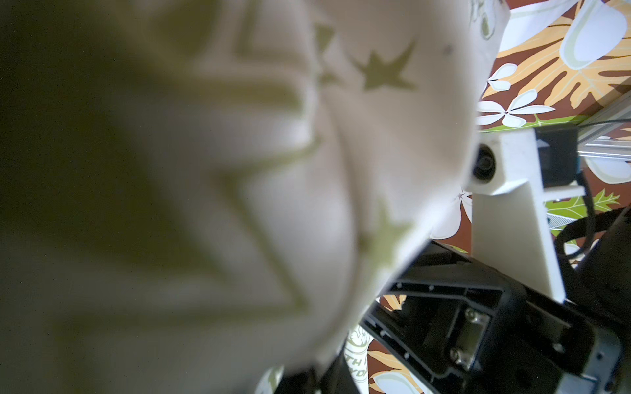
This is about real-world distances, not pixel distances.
Question: what is distance between the point at 313,379 and the point at 332,330
Answer in a sentence.
Answer: A string stretched from the point at 313,379 to the point at 332,330 would measure 19 millimetres.

Question: How much distance separates the camera from the point at 303,369? Answer in a sentence.
Answer: From the lens, the point at 303,369 is about 63 millimetres away.

Question: Can you measure the point at 303,369 to the point at 459,273? Answer in a sentence.
Answer: From the point at 303,369 to the point at 459,273 it is 91 millimetres.

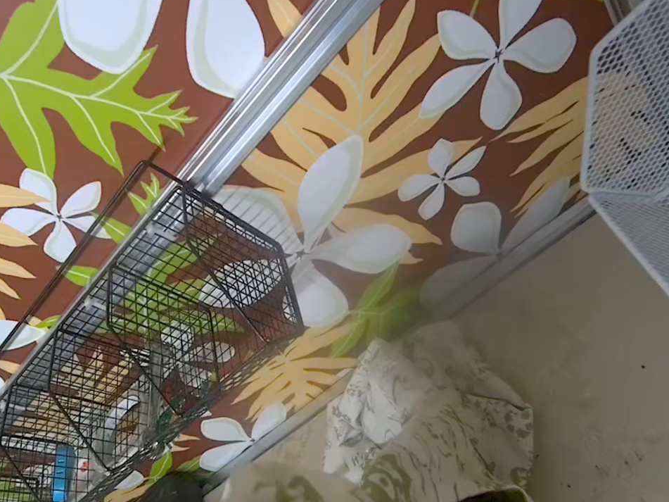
Question: what is distance between the point at 69,271 and the point at 607,493
Answer in a sentence.
Answer: A string stretched from the point at 69,271 to the point at 607,493 would measure 572 millimetres.

Question: How much distance separates the camera from the point at 345,98? Answer in a sentence.
Answer: From the lens, the point at 345,98 is about 451 millimetres away.

Question: Can you measure the point at 345,98 to the point at 565,259? Answer in a sentence.
Answer: From the point at 345,98 to the point at 565,259 it is 324 millimetres.

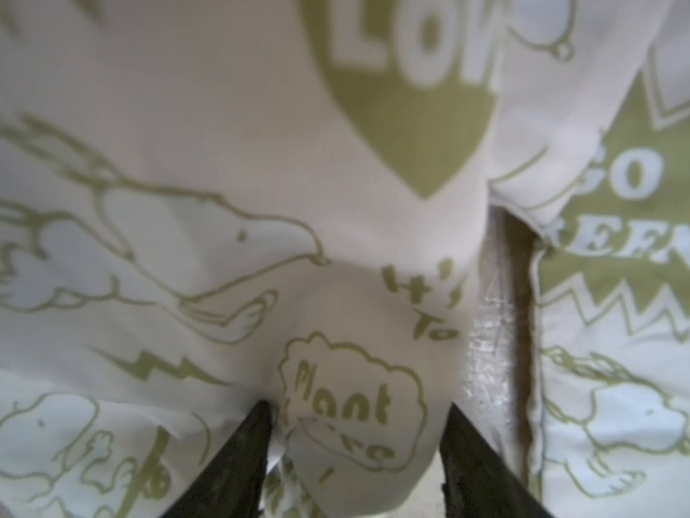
Question: what is distance between the point at 258,387 and the point at 620,236
Answer in a sentence.
Answer: A string stretched from the point at 258,387 to the point at 620,236 would measure 104 millimetres.

Question: How much distance separates the camera from the point at 620,236? Answer in a sentence.
Answer: From the lens, the point at 620,236 is about 71 millimetres away.

Question: Can you measure the point at 642,358 to the point at 75,427? Answer in a sentence.
Answer: From the point at 642,358 to the point at 75,427 it is 170 millimetres.

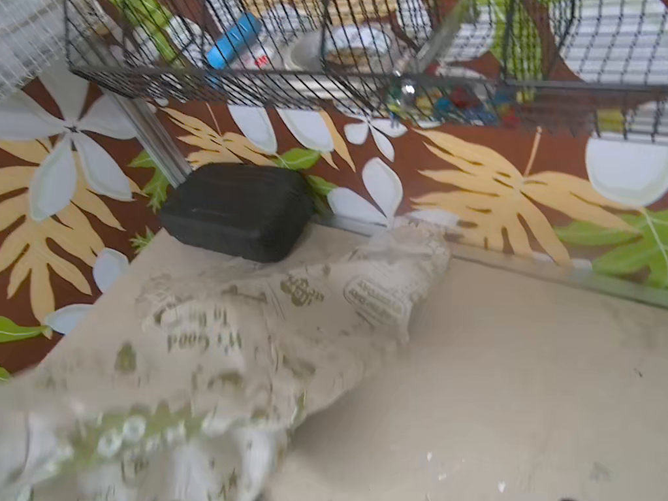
Question: what is distance between the point at 291,215 and the point at 140,248
Answer in a sentence.
Answer: A string stretched from the point at 291,215 to the point at 140,248 would measure 391 millimetres.

Question: How much distance separates the camera from the point at 104,100? Answer in a sentence.
Answer: From the lens, the point at 104,100 is about 797 millimetres away.

Question: Can you measure the point at 104,100 to the point at 160,133? Answer in a sentence.
Answer: From the point at 104,100 to the point at 160,133 it is 98 millimetres.

